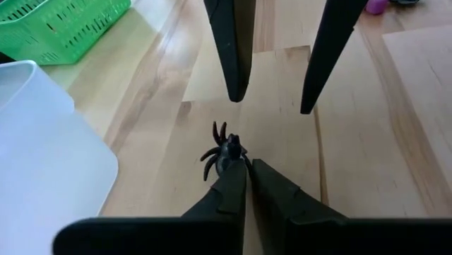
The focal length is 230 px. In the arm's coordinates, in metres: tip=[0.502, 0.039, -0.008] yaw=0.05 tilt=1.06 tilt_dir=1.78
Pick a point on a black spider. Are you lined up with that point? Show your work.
Black spider: at (222, 150)
Going straight down, the gripper lands at: (251, 174)
Offset right in the picture ≈ -0.011 m
Offset up in the picture ≈ 0.011 m
Picture right, in the arm's axes = (cos(yaw), sin(yaw)) = (cos(0.05), sin(0.05)) = (0.999, 0.050)
Picture up, in the arm's axes = (-sin(yaw), cos(yaw)) = (-0.050, 0.999)
Move = offset right × picture right + offset up × picture up = -0.011 × (0.999, 0.050) + 0.011 × (-0.050, 0.999) = (-0.012, 0.010) m
Target = tip + move = (0.502, 0.039) + (-0.012, 0.010) = (0.490, 0.049) m
Distance to move = √((-0.012)² + 0.010²) = 0.016 m
Lined up (within 0.02 m)? 0.016 < 0.02, so yes
